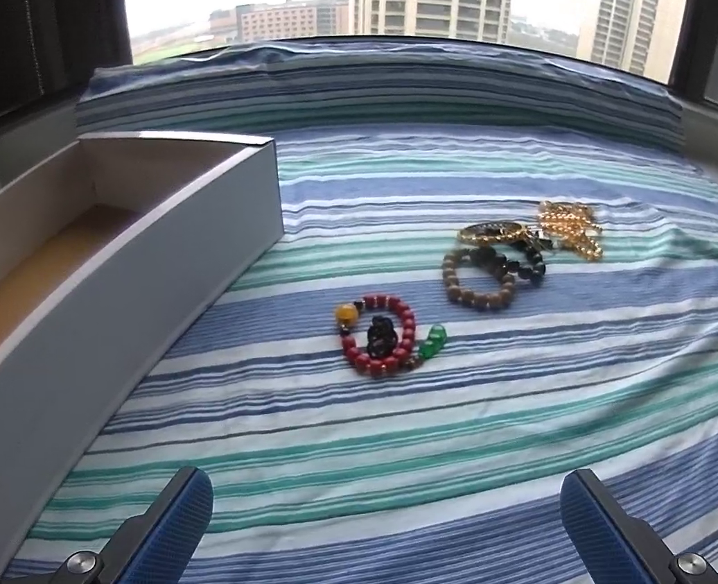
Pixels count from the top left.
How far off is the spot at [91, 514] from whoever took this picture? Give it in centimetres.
Around 19.8 cm.

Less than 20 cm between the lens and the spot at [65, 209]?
no

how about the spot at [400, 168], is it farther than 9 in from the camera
yes

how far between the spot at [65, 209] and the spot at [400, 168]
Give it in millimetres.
About 439 mm, straight-line.

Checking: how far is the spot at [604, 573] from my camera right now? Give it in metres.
Roughly 0.071 m from the viewpoint.

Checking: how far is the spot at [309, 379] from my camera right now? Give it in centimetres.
Somewhere near 28.2 cm.

